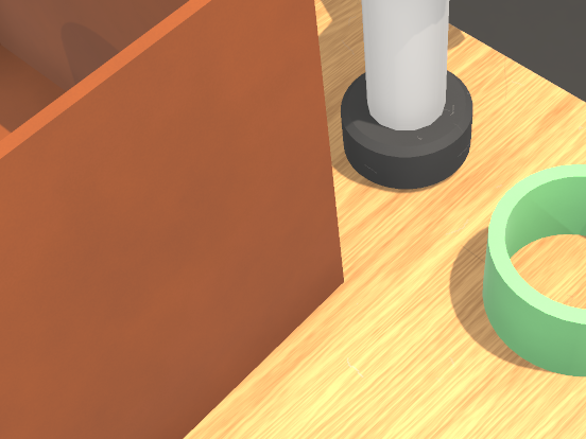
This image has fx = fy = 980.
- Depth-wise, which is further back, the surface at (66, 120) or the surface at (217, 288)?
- The surface at (217, 288)
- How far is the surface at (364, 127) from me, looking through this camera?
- 52.6 cm
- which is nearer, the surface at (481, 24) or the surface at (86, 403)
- The surface at (86, 403)
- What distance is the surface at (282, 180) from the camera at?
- 41.1 cm
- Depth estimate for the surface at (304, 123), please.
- 40.0 cm
